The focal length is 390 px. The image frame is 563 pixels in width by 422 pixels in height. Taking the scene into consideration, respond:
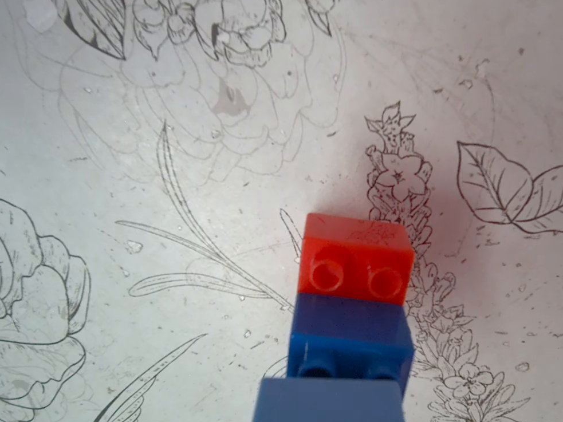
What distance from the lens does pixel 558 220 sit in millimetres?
151

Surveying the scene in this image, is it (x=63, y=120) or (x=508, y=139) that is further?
(x=63, y=120)

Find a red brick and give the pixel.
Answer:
(357,258)

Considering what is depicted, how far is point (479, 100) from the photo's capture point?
141 millimetres

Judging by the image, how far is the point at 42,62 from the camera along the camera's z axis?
0.524 ft

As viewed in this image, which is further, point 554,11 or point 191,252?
point 191,252

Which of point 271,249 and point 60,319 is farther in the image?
point 60,319

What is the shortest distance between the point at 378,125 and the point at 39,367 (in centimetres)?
20.3

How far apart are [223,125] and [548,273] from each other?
15.2cm

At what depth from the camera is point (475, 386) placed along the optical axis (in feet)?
0.599

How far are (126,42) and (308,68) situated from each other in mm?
67

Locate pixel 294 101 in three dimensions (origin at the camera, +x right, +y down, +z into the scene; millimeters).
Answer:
(6, -39, 151)

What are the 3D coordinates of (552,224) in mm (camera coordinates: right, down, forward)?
(115, 5, 151)

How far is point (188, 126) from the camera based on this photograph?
16.0 centimetres

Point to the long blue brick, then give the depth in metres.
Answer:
(351, 341), 0.094 metres

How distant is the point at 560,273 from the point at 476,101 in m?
0.084

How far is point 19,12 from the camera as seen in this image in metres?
0.155

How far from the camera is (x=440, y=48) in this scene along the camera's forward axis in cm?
13.7

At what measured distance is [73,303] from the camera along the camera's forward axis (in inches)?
7.68
